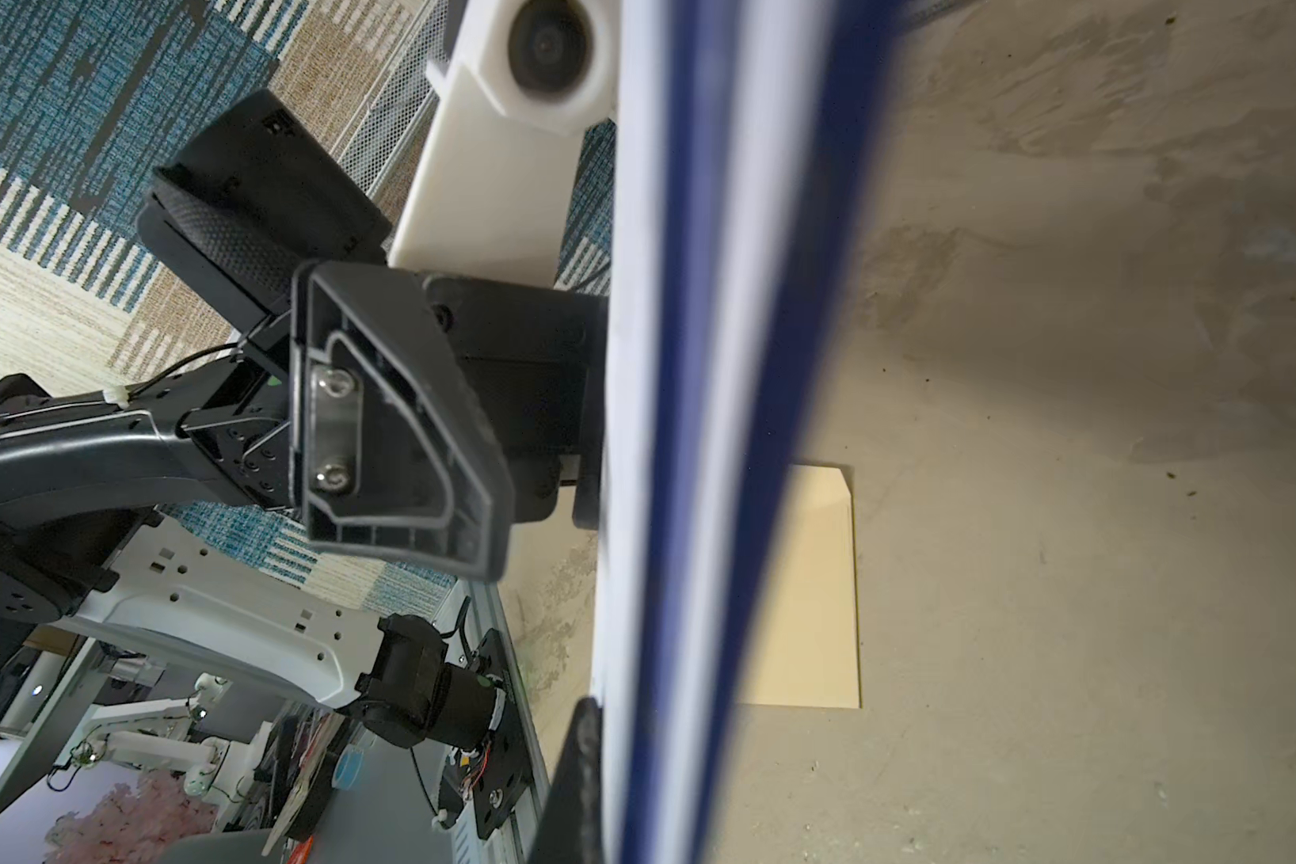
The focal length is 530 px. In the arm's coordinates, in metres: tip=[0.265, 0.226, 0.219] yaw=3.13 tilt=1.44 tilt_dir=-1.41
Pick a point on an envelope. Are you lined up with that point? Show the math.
Envelope: at (814, 591)
Where the gripper would land if lowered straight down: below the image
Gap right in the image ≈ -0.056 m
Gap up in the image ≈ 0.146 m
Image right, in the arm's axes = (cos(yaw), sin(yaw)) = (cos(3.13), sin(3.13)) = (-1.000, 0.012)
Image up, in the arm's axes = (-sin(yaw), cos(yaw)) = (-0.012, -1.000)
Move = gap right × image right + gap up × image up = -0.056 × (-1.000, 0.012) + 0.146 × (-0.012, -1.000) = (0.054, -0.147) m
Target = tip + move = (0.265, 0.226) + (0.054, -0.147) = (0.319, 0.079) m
Length of the move = √(0.054² + (-0.147)²) = 0.157 m
Lined up (within 0.02 m)? 0.157 ≥ 0.02, so no
